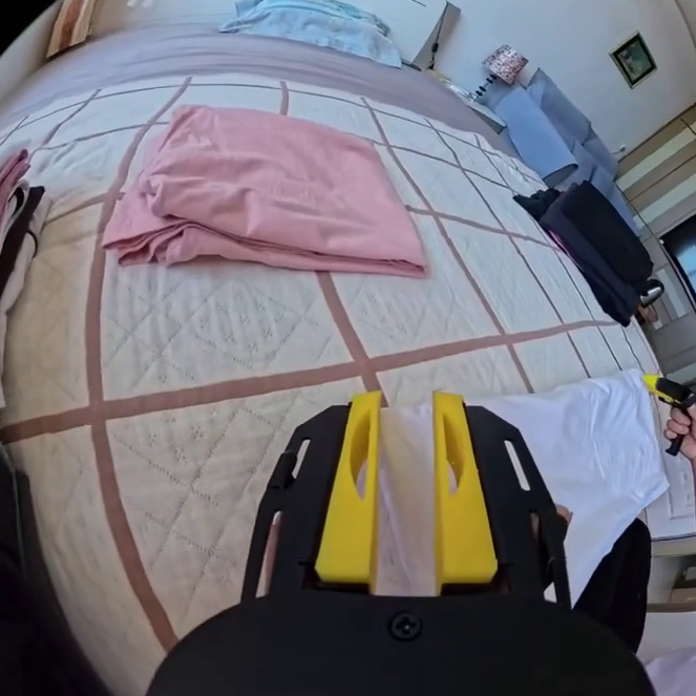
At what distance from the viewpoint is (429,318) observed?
251 millimetres

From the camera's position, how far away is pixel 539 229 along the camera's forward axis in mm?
515

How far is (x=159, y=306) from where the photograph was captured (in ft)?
0.58

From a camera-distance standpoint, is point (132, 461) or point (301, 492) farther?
point (132, 461)

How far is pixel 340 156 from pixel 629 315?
2.161ft

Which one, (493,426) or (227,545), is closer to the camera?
(493,426)

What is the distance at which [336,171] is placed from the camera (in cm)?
28.8

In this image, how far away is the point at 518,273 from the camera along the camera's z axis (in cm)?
36.6

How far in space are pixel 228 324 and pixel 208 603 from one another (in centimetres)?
16.1

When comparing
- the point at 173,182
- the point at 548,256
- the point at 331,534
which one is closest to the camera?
the point at 331,534

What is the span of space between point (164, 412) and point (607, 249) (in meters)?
0.79

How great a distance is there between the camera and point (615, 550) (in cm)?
28.7

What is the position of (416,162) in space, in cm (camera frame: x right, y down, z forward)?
(9.6, -30.0, 41.9)

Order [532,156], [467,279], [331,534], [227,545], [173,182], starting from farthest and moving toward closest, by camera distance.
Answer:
[532,156] > [467,279] > [173,182] > [227,545] > [331,534]

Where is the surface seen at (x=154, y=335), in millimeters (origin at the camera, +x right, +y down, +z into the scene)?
(-121, -12, 166)

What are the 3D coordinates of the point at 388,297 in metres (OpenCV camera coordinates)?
(0.033, -0.043, 0.245)

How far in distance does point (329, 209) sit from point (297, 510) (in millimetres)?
246

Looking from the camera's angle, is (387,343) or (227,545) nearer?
(227,545)

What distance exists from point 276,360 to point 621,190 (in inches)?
153.83

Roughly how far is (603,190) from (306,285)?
3.20m

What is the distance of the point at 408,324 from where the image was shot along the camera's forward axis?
0.24 metres

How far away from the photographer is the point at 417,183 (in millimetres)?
377

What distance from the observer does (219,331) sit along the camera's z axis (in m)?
0.18
